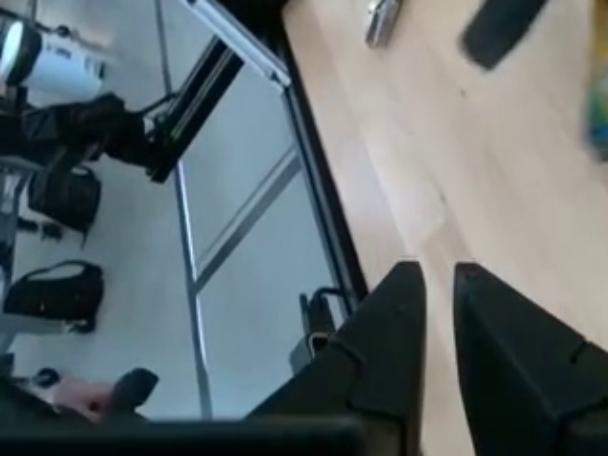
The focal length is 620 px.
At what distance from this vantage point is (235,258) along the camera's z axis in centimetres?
241.4

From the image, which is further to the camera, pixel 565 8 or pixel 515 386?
pixel 565 8

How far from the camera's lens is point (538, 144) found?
0.354 meters

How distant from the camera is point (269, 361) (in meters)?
2.052

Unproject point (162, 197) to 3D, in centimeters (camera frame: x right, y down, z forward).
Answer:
(-68.8, -15.7, 319.7)

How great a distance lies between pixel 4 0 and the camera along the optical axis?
5.065m

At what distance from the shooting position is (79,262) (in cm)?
373.5

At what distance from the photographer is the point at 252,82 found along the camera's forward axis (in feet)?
2.294

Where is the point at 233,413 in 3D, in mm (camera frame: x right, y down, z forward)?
(-227, 620, 2179)

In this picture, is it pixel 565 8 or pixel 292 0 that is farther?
pixel 292 0

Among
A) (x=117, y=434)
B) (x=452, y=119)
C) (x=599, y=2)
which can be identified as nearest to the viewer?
(x=117, y=434)

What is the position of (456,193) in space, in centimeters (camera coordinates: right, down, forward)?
(10.2, -2.3, 40.4)

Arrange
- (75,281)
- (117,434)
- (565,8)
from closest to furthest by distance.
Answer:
(117,434), (565,8), (75,281)

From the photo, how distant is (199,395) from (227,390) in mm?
218

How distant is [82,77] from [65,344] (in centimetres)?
177.0

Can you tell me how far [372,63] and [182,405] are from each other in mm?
2220

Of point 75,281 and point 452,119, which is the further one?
point 75,281

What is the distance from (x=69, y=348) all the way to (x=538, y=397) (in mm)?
4080

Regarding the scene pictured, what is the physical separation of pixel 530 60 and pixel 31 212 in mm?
4250

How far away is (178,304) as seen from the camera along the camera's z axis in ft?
9.006

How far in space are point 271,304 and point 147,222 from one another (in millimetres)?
1387

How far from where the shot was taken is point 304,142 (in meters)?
0.575

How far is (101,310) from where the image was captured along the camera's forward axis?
3.554 meters
